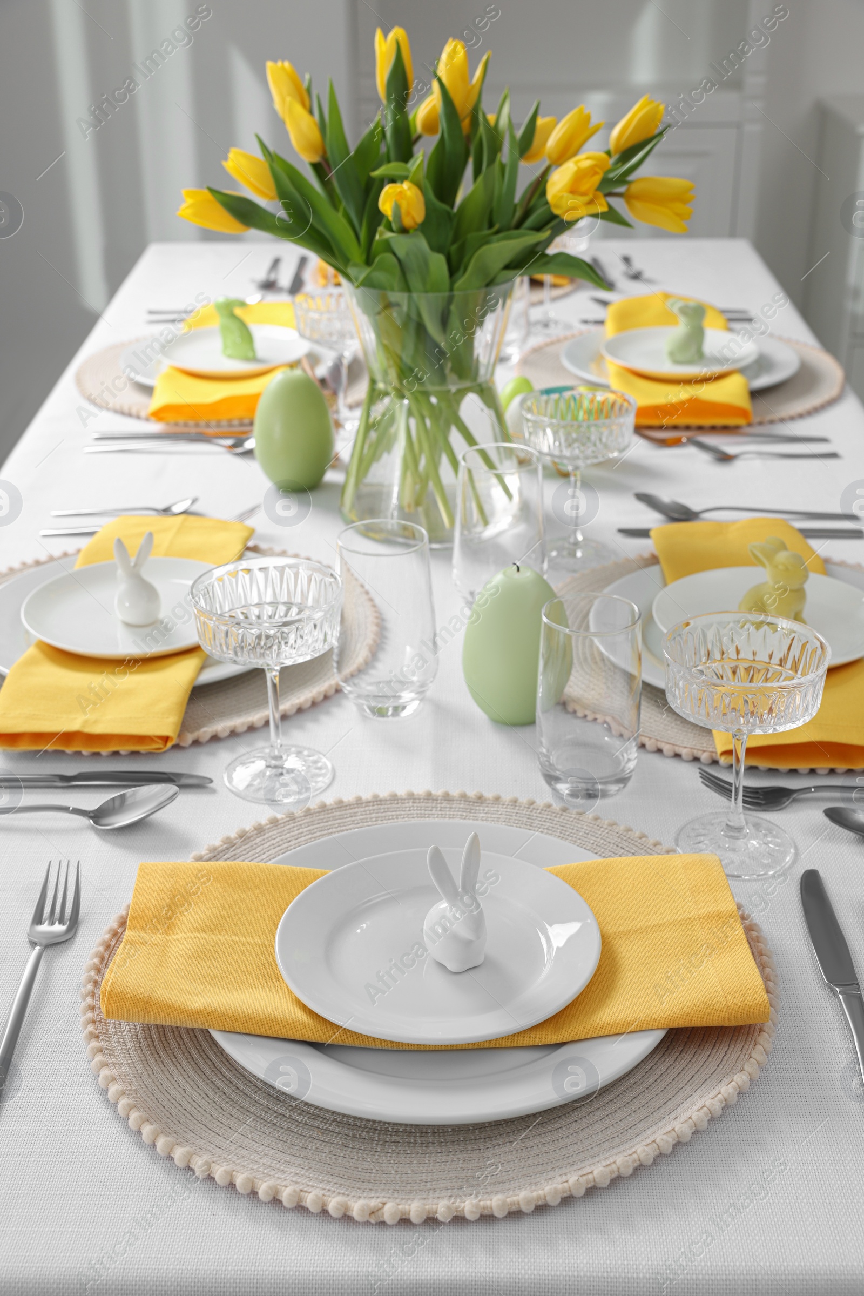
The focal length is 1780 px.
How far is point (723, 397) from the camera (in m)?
1.870
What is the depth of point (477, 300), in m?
1.453
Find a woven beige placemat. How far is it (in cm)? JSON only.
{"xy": [413, 1155], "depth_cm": 92.3}
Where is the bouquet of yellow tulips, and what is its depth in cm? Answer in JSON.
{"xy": [436, 237], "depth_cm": 143.5}
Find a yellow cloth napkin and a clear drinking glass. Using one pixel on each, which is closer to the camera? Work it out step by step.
Yellow cloth napkin: pixel (246, 985), depth ≈ 99.1 cm
Clear drinking glass: pixel (741, 705), depth ≈ 111.6 cm
Compare the depths: 99.1 < 111.6
Closer: yellow cloth napkin
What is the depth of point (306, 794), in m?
1.208
